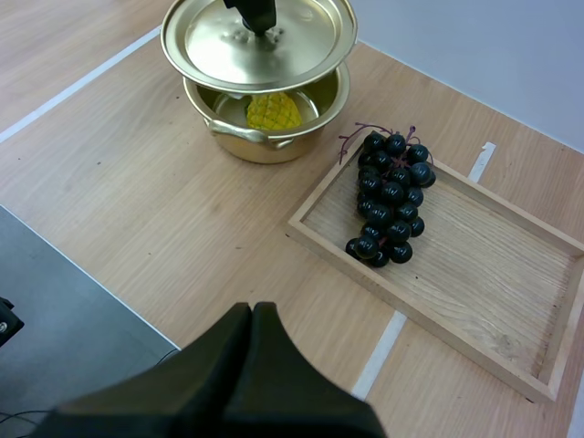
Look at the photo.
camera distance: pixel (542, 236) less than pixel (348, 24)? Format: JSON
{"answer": false}
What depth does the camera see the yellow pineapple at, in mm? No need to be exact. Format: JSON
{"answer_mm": 359}
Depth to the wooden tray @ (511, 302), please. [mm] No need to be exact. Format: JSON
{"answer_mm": 328}
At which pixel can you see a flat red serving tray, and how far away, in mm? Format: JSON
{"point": null, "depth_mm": null}
